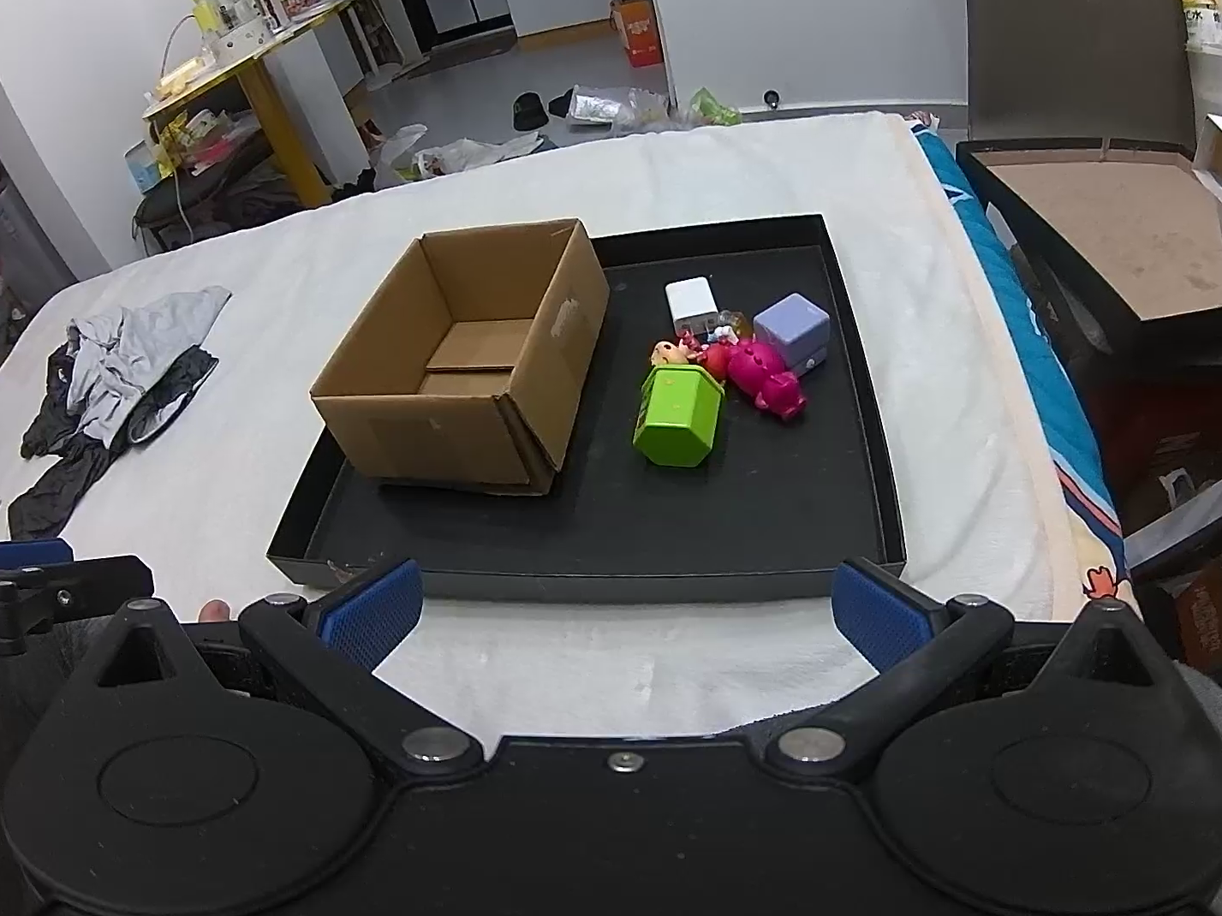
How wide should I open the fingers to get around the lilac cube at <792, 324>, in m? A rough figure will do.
0.06
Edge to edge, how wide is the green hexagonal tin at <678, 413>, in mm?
51
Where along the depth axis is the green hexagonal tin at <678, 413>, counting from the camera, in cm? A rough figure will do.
39
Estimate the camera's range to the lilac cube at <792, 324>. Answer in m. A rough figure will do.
0.43
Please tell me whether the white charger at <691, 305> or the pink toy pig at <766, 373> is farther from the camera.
white charger
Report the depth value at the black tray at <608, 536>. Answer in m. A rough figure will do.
0.40
